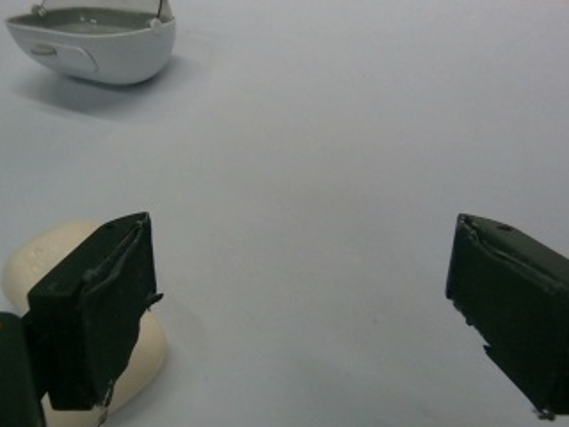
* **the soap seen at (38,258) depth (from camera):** 160 mm
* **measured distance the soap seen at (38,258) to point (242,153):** 127 mm
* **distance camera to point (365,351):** 160 mm
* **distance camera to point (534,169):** 218 mm
